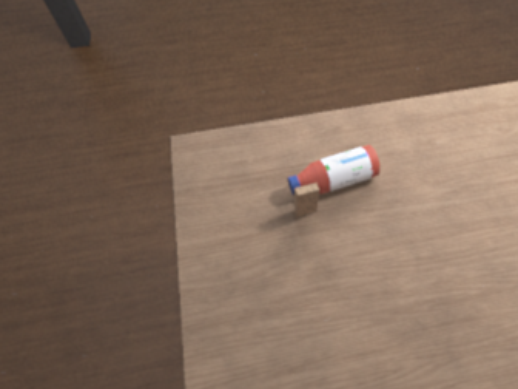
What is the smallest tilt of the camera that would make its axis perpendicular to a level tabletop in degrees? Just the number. 29
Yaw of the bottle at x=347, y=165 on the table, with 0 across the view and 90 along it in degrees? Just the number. 18
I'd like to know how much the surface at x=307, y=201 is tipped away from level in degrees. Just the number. 89
